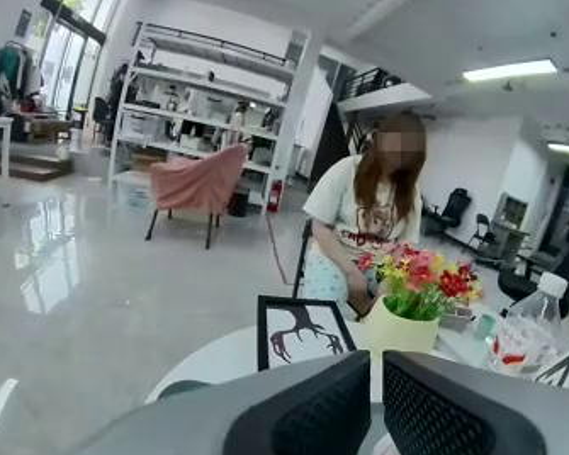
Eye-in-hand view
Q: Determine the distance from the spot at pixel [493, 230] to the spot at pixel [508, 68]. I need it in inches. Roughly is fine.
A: Approx. 121 inches
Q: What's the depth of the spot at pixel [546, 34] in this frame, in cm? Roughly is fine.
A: Approx. 127 centimetres
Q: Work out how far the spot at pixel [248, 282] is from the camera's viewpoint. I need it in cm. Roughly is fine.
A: Approx. 182 centimetres
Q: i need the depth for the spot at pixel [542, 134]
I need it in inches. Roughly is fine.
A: Approx. 124 inches
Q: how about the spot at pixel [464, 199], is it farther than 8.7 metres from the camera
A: Nope
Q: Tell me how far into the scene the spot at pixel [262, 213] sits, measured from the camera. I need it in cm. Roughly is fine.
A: Approx. 336 centimetres
